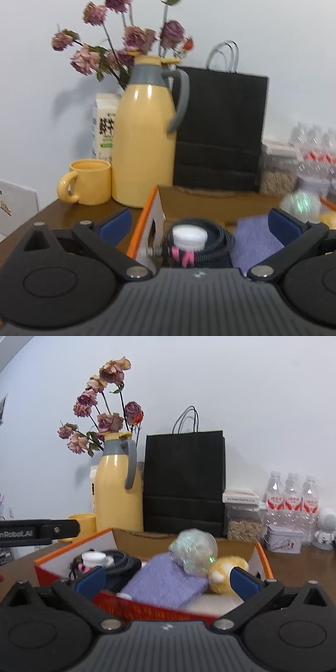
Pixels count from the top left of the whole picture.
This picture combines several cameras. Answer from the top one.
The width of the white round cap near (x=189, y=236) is 1.6 inches.
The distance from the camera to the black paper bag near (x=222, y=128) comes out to 21.7 inches.
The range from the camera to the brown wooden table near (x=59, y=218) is 12.7 inches.
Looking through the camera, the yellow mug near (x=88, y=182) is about 15.2 inches away.
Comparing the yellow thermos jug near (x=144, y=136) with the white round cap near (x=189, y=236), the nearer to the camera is the white round cap.
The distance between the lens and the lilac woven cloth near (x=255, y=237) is 10.8 inches.
